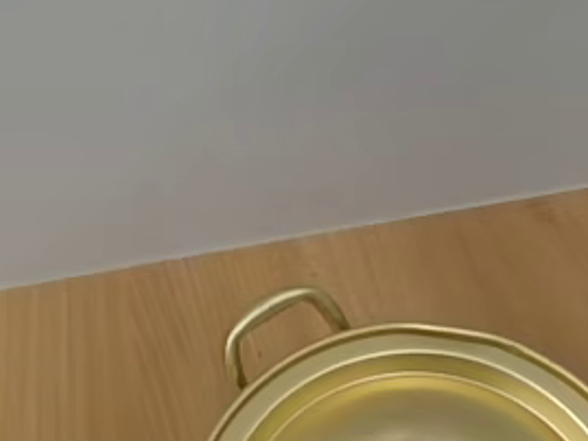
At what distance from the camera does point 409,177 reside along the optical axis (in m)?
0.452

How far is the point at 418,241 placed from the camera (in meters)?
0.463

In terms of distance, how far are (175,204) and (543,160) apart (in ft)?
0.639

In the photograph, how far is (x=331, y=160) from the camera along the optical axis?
431 millimetres

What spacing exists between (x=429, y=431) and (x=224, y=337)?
0.148 meters

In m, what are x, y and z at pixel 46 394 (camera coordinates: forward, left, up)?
(0.414, 0.123, -0.086)

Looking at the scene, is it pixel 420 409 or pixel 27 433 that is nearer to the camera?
pixel 420 409

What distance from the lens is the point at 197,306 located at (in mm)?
442

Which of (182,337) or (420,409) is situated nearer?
(420,409)

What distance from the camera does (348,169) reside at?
0.438 metres

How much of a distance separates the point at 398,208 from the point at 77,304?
0.590 ft

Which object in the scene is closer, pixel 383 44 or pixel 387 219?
pixel 383 44

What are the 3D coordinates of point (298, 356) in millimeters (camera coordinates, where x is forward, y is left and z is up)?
(329, -2, -54)

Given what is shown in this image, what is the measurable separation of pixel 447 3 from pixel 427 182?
0.363ft

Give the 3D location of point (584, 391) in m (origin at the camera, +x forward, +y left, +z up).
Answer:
(0.313, -0.109, -0.064)

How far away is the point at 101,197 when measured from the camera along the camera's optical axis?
42.2cm

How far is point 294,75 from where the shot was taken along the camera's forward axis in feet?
1.268

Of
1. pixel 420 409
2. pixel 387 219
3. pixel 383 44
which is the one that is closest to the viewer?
pixel 420 409

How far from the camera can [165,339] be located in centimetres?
43.1

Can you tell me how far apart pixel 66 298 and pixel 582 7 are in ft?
0.948

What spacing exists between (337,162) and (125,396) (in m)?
0.157

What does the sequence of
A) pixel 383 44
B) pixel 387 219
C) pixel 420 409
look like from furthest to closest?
pixel 387 219
pixel 383 44
pixel 420 409

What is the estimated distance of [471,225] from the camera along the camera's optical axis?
1.535ft
